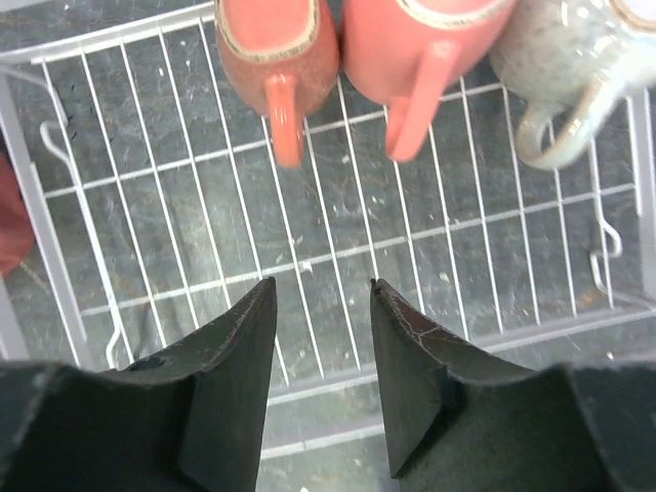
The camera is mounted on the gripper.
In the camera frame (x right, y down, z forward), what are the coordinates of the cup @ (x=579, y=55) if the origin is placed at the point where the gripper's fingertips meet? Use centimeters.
(12.5, -11.1, 4.5)
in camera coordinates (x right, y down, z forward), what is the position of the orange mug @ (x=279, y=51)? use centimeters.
(-2.1, -8.3, 16.9)
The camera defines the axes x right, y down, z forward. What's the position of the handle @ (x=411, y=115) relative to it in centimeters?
(4.0, -6.4, 19.2)
